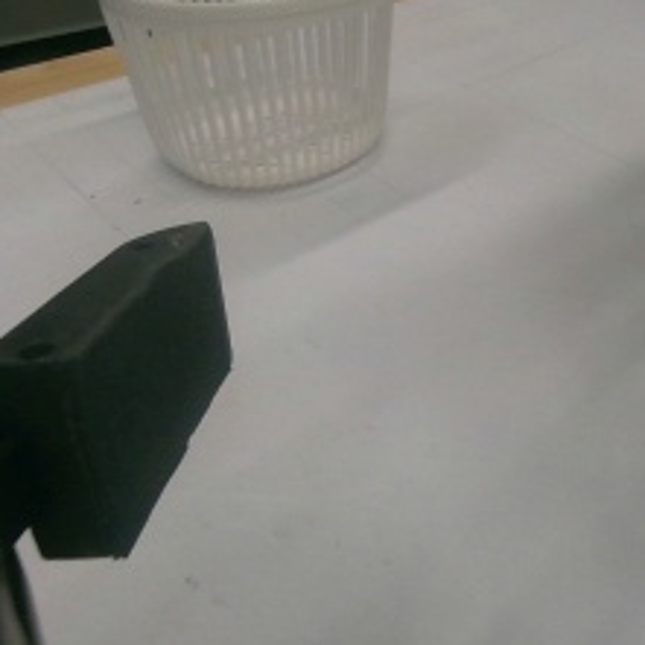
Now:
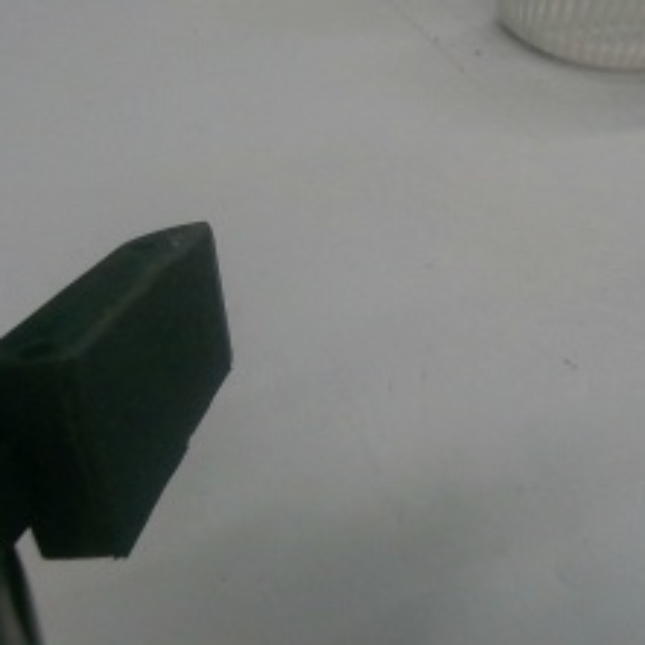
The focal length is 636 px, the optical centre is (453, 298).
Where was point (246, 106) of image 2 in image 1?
out of view
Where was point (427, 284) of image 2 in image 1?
hidden
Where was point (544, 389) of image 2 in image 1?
[165, 628]
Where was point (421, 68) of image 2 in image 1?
[70, 239]
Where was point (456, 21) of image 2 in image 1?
[118, 165]
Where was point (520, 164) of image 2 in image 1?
hidden
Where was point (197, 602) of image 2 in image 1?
out of view
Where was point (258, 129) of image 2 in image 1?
out of view
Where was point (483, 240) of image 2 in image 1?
hidden
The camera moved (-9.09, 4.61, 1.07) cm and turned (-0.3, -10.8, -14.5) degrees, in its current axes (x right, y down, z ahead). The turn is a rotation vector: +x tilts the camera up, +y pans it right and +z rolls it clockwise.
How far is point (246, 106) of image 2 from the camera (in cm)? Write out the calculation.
In image 1: out of view, so can't triangulate
Estimated depth ≈ 26.1 cm
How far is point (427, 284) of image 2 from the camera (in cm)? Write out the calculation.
In image 1: hidden, so can't triangulate
Estimated depth ≈ 20.1 cm
